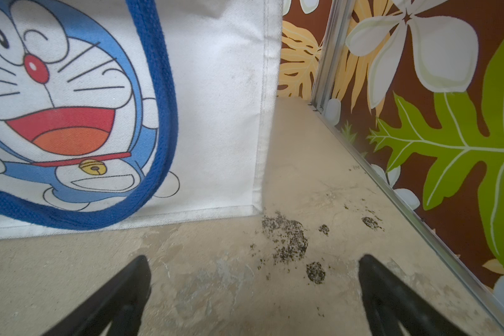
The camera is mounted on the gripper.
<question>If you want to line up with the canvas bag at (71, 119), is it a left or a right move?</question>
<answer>left</answer>
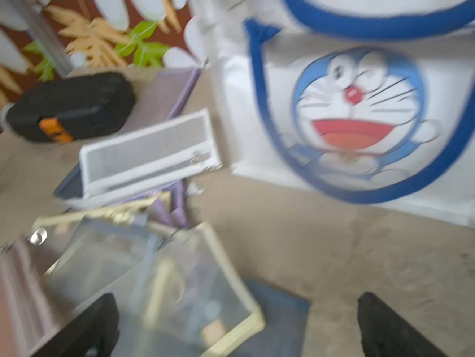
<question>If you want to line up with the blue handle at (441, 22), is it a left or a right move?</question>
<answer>right</answer>
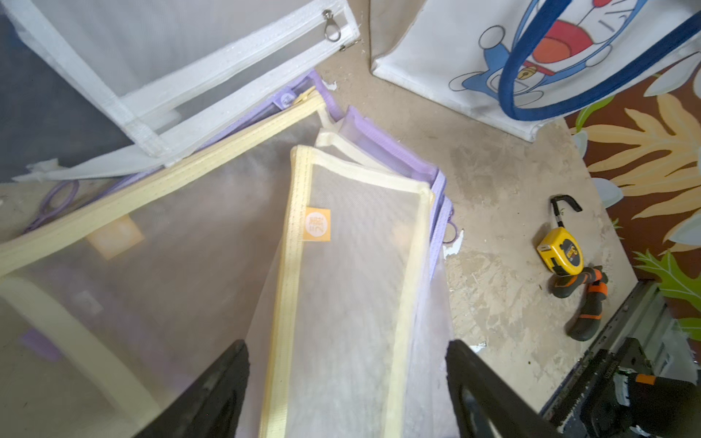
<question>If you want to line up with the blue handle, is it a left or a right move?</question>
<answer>right</answer>
